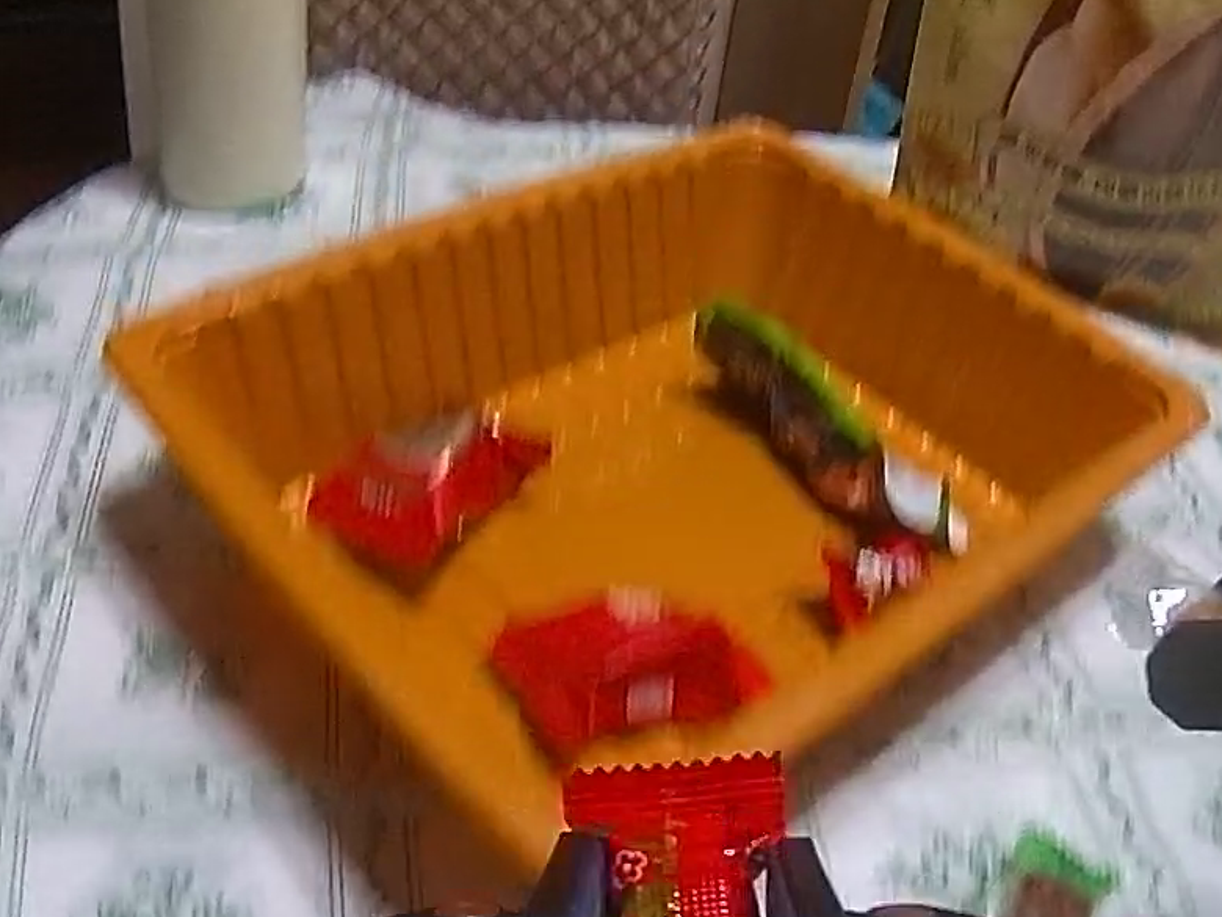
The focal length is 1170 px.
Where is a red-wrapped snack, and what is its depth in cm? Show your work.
Pixel: (613, 663)
Edges: (514, 693), (731, 638)
Apparent size = sqrt((731 - 514)^2 + (693 - 638)^2) = 224 px
Real size: about 5.9 cm
Depth = focal length * real size / apparent size = 1170 * 5.9 / 224 = 30.8 cm
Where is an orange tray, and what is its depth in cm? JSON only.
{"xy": [552, 303], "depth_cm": 39.9}
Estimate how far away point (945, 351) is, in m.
0.409
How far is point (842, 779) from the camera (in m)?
0.311
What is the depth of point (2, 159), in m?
1.900
